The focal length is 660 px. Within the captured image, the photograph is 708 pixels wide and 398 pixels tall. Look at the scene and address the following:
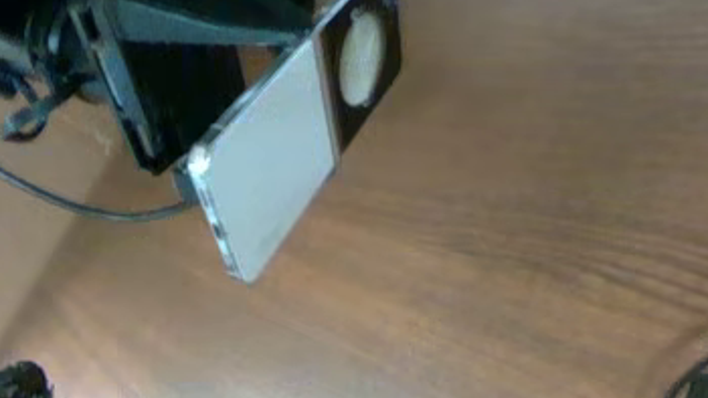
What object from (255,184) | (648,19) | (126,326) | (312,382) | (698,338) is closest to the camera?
(255,184)

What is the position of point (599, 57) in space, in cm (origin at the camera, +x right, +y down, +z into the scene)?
(18.6, -10.7, 48.5)

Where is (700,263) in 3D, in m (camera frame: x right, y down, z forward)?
(0.198, 0.037, 0.371)

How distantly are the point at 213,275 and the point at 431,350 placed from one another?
290 millimetres

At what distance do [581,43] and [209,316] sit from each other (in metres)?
0.42

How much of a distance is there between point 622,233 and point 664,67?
12.7 cm

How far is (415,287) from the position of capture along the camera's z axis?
0.50 metres

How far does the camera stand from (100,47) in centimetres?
27.9

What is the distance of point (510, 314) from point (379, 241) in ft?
0.47

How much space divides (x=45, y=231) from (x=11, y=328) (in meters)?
0.14

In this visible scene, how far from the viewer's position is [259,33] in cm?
25.6

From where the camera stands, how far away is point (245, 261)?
253 millimetres

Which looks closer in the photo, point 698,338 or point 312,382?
point 698,338

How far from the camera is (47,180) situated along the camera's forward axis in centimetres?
93.5

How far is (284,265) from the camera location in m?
0.61

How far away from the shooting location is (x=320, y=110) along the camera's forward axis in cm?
28.2

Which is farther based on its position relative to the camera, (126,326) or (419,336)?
(126,326)

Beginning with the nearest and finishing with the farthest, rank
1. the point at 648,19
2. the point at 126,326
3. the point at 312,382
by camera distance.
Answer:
the point at 648,19 → the point at 312,382 → the point at 126,326

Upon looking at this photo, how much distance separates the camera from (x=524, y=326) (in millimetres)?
425

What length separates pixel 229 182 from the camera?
0.770 feet

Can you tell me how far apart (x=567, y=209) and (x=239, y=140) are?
281 mm

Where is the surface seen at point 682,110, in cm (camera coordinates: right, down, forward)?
(21.6, -5.8, 42.2)
